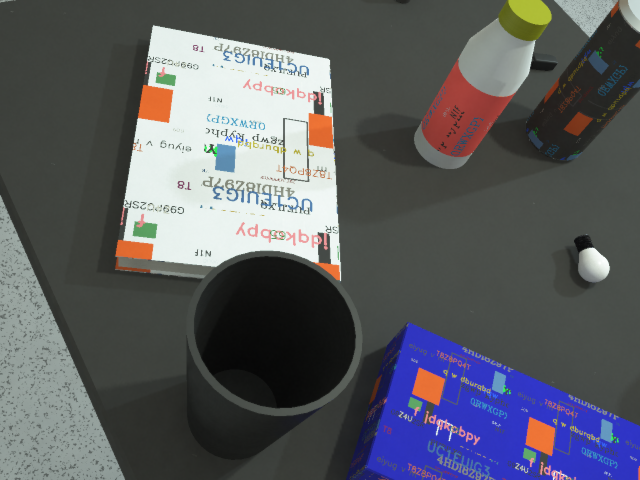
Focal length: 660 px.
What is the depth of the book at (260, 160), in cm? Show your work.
True size ~ 13.5 cm
Opposite edges: (133, 147), (334, 168)
Size in pixels = sqrt((334 - 133)**2 + (168 - 147)**2) = 202 px
Distance from the camera = focal length * true size / size in pixels = 660 * 13.5 / 202 = 44.1 cm
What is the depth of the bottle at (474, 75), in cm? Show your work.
True size ~ 4.5 cm
Opposite edges: (455, 63), (511, 97)
Size in pixels = sqrt((511 - 455)**2 + (97 - 63)**2) = 66 px
Distance from the camera = focal length * true size / size in pixels = 660 * 4.5 / 66 = 45.0 cm
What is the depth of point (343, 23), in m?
0.570
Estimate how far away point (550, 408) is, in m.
0.377
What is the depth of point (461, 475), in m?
0.342
